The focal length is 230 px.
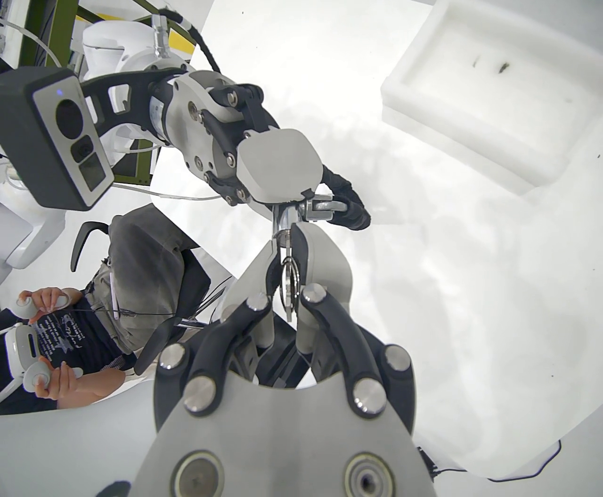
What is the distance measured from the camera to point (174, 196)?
587mm

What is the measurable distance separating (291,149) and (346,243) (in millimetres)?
285

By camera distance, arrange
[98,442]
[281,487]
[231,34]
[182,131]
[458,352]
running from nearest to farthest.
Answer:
[281,487] → [182,131] → [98,442] → [458,352] → [231,34]

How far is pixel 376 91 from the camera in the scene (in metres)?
0.366

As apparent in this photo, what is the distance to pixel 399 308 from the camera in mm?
382

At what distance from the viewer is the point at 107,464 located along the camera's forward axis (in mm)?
231

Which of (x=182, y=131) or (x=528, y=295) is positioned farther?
(x=528, y=295)

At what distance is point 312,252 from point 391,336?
36.8 centimetres

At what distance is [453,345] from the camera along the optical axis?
34.8 cm

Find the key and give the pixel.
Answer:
(289,285)

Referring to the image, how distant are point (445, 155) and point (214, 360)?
407mm

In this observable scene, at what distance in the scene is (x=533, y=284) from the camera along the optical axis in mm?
297

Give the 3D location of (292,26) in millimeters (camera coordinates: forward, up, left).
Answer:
(414, 419, 4)

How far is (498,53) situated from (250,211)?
479 millimetres

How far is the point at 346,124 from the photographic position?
1.286 ft

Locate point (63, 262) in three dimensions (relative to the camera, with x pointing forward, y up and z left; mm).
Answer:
(1965, -197, 2129)

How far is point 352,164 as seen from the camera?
15.56 inches

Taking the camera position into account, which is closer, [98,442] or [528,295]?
[98,442]
